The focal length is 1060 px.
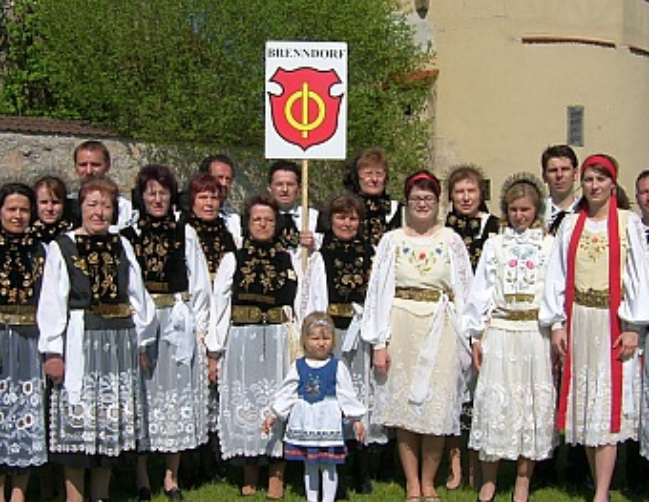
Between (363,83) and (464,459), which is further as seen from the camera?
(363,83)

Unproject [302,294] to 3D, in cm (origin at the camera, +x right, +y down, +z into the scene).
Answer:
(-13, 27, 644)

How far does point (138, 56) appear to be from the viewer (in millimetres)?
16929

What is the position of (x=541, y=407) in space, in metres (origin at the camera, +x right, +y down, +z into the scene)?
(1.22, 0.88, 5.97)

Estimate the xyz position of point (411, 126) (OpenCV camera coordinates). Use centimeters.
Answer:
(165, -237, 2015)

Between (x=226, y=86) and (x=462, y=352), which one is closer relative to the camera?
(x=462, y=352)

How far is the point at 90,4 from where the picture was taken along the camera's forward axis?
16.9 meters

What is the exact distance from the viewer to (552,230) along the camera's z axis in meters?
6.61

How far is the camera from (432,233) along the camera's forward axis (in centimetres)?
628

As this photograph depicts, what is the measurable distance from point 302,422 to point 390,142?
1418 cm

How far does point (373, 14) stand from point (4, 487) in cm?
1514

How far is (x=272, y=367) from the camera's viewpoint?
247 inches

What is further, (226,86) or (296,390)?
(226,86)

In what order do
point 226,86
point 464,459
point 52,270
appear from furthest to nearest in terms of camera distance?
point 226,86 → point 464,459 → point 52,270

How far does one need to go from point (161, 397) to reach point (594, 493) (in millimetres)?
2665

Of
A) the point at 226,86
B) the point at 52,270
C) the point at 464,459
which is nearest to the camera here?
the point at 52,270

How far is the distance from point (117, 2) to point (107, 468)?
12.4 metres

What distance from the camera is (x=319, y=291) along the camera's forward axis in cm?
643

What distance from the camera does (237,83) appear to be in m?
17.3

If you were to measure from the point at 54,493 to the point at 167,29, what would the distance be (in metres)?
11.8

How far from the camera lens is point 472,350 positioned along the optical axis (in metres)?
6.24

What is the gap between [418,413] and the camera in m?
6.16

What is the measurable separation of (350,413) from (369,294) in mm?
712
